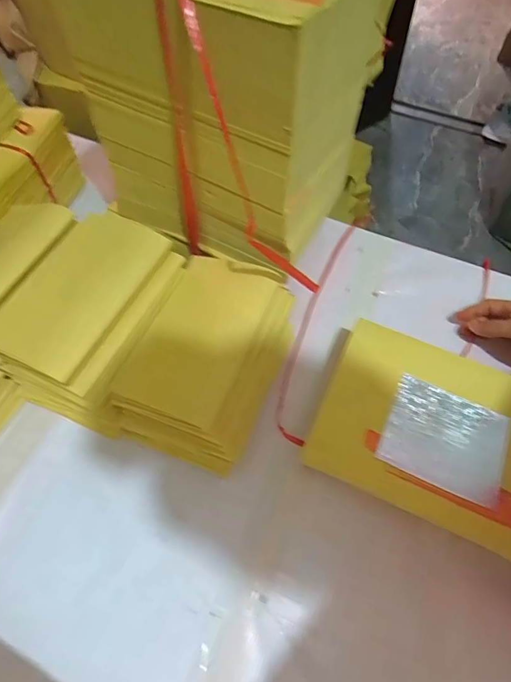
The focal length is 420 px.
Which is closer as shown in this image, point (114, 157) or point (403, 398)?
point (403, 398)

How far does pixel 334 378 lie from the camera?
0.422m

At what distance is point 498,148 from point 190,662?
94.11 inches

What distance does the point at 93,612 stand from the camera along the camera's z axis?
0.409m

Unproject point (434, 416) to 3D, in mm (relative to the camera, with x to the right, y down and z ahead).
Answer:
(176, 70, 412)

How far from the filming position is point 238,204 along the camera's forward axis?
41.2cm

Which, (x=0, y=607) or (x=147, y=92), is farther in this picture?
(x=0, y=607)

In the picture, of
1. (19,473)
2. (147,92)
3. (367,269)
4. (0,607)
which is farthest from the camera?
(367,269)

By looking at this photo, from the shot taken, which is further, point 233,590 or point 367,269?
point 367,269

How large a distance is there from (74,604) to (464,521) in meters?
0.344

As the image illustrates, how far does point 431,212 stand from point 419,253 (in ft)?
4.582

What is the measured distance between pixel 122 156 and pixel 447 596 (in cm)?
55.0

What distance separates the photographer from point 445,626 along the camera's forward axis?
1.345 ft

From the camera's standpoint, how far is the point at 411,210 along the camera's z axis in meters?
1.716

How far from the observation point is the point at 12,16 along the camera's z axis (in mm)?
677

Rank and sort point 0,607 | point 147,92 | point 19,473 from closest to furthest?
point 147,92, point 0,607, point 19,473

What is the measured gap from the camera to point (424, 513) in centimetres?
38.9

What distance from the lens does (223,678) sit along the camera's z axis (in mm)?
385

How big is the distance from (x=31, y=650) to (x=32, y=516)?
0.337 ft

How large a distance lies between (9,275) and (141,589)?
345mm

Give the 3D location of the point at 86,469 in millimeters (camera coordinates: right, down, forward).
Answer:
(-166, 124, 463)

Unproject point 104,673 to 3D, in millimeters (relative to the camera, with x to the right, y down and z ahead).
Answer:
(-117, 258, 387)

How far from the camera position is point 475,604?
1.357ft
